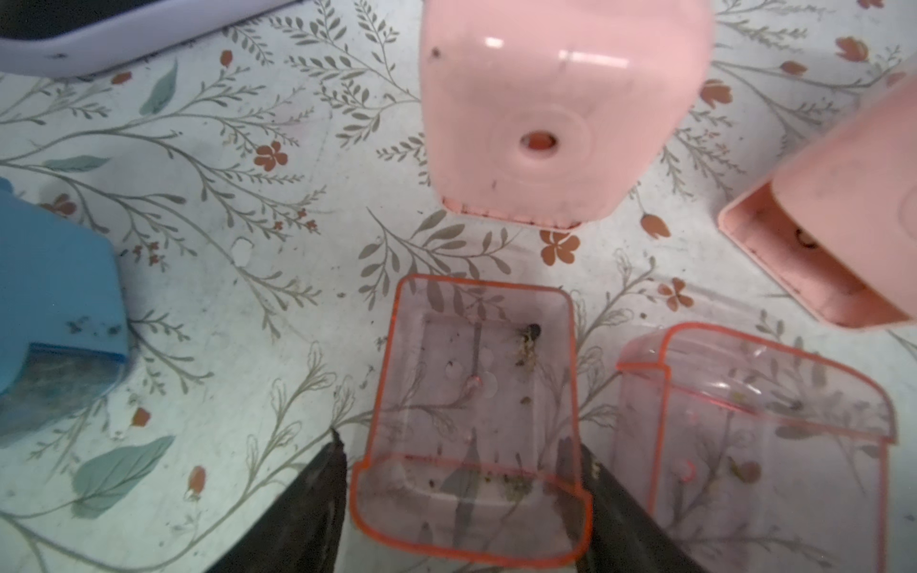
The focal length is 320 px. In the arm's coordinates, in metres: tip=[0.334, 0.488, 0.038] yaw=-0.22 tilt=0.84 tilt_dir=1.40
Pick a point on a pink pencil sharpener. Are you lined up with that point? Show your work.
Pink pencil sharpener: at (559, 86)
Spot straight below the gripper: (458, 460)
Offset right in the image ≈ 0.022 m
Offset up in the image ≈ 0.063 m
Image right, in the arm's axes = (cos(yaw), sin(yaw)) = (cos(-0.22), sin(-0.22)) = (0.976, -0.218)
Image up, in the arm's axes = (-sin(yaw), cos(yaw)) = (0.218, 0.976)
Move = offset right · image right + offset up · image up = 0.022 · (0.976, -0.218) + 0.063 · (0.218, 0.976) = (0.035, 0.057) m
Goal = tip + move = (0.334, 0.488) + (0.035, 0.057) = (0.369, 0.545) m
Distance to move = √(0.035² + 0.057²) = 0.067 m
Lined up (within 0.02 m)? 0.067 ≥ 0.02, so no
